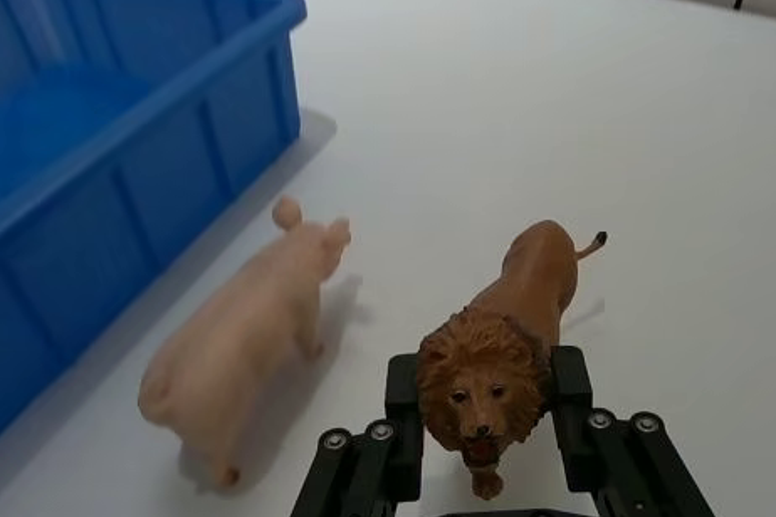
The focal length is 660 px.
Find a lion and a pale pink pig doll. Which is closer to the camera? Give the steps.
Lion: at (482, 363), depth ≈ 15.8 cm
Pale pink pig doll: at (204, 381), depth ≈ 18.1 cm
Comparison: 15.8 < 18.1
Answer: lion
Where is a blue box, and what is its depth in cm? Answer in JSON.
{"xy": [113, 88], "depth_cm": 35.6}
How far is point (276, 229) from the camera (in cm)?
28.9
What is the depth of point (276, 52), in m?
0.29
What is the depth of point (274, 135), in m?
0.31
